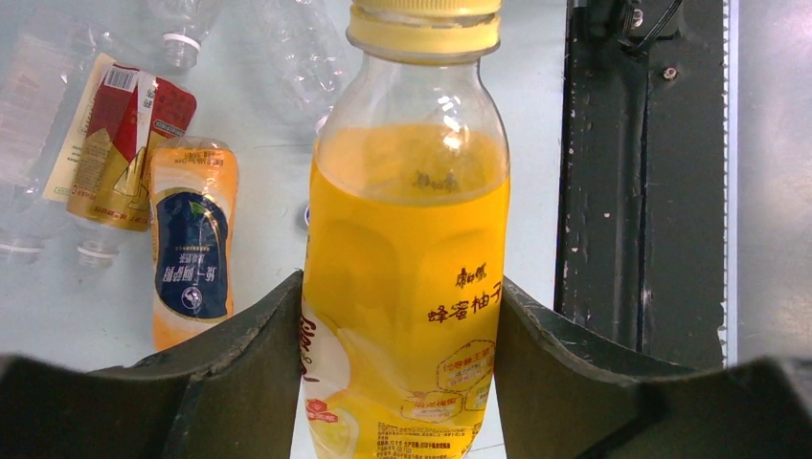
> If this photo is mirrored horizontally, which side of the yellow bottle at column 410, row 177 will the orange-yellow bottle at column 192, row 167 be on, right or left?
right
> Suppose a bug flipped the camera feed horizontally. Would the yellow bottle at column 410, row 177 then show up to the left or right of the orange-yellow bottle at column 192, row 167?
left
